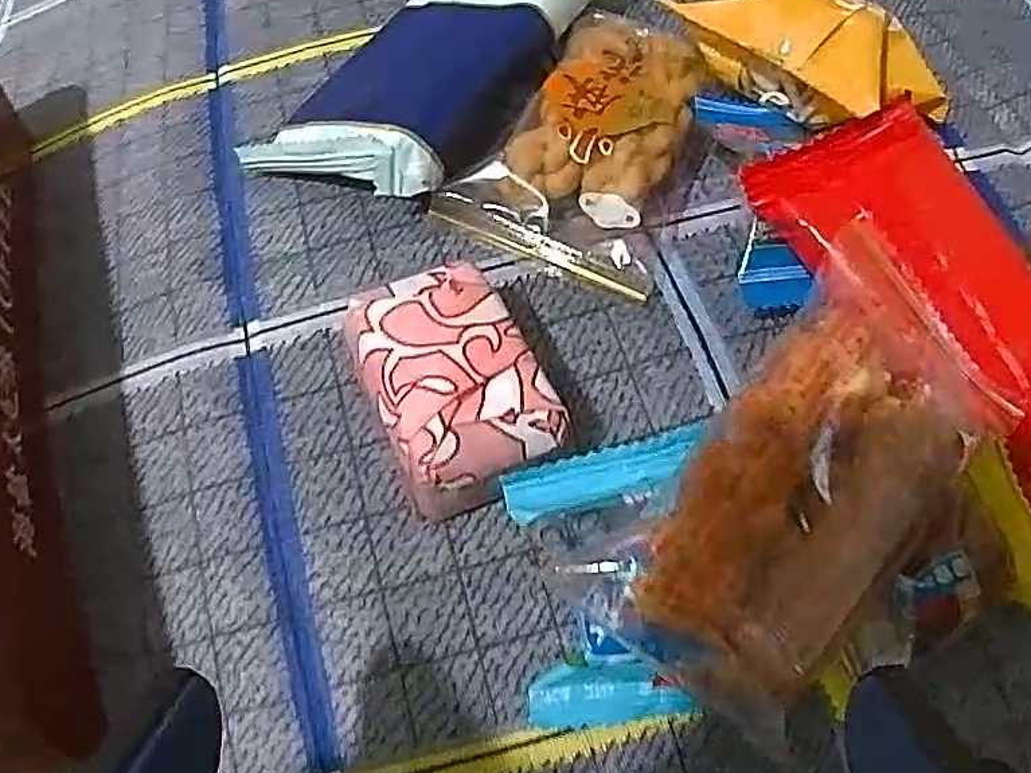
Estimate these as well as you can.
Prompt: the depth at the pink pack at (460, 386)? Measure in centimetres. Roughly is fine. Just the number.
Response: 16

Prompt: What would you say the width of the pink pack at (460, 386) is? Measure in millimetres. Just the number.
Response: 33

